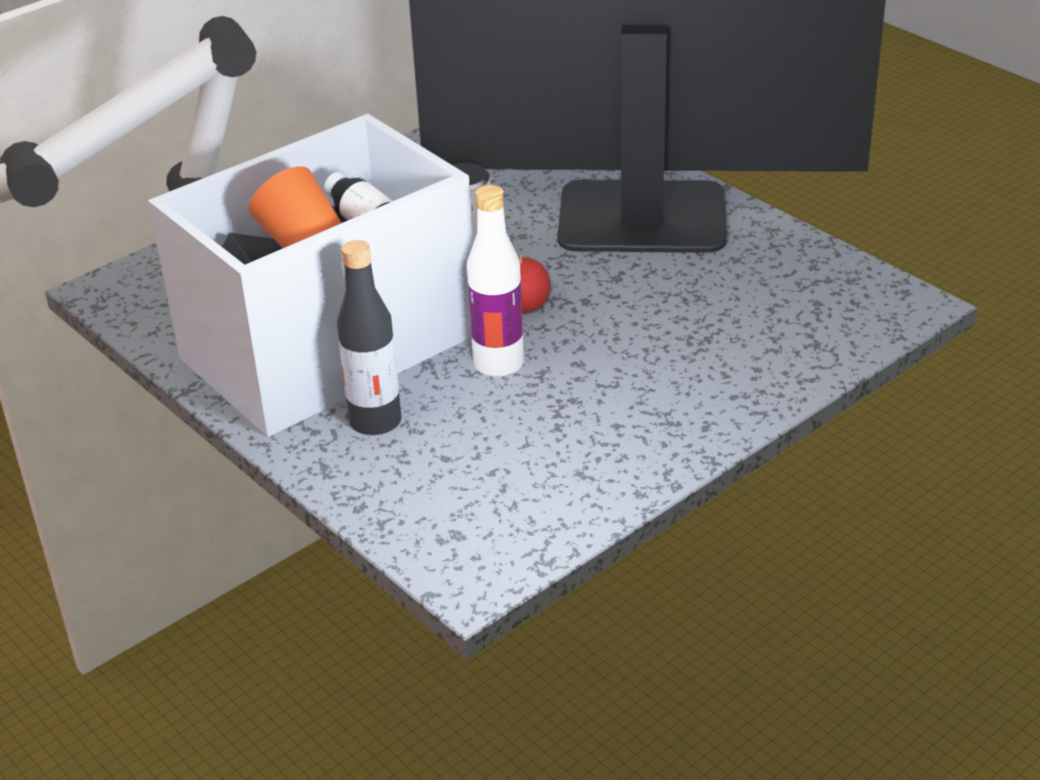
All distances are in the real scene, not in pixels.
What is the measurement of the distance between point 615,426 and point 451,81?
1.743 ft

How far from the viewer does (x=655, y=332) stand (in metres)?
2.007

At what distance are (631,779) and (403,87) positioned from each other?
3.805ft

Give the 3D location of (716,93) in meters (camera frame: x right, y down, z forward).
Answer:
(0.247, -0.373, 2.090)

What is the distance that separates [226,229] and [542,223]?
463mm

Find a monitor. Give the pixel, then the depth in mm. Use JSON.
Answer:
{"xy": [647, 101], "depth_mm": 2075}

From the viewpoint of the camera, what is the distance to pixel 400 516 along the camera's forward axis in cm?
175.9

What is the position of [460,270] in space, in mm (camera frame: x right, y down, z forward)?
(-69, -140, 1947)

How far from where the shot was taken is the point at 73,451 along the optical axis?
101.41 inches

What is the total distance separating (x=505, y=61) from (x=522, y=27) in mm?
52

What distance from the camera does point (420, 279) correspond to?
1912mm

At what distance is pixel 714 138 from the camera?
2129 mm

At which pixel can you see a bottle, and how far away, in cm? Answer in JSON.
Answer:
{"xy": [494, 290], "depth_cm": 187.6}

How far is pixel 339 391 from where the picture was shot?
191.2 centimetres

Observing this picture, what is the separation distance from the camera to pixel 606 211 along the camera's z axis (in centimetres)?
221.3

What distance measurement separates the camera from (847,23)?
6.629 feet

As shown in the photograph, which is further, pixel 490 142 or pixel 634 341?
pixel 490 142

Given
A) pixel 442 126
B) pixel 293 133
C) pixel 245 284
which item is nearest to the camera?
pixel 245 284

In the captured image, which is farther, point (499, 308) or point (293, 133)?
point (293, 133)
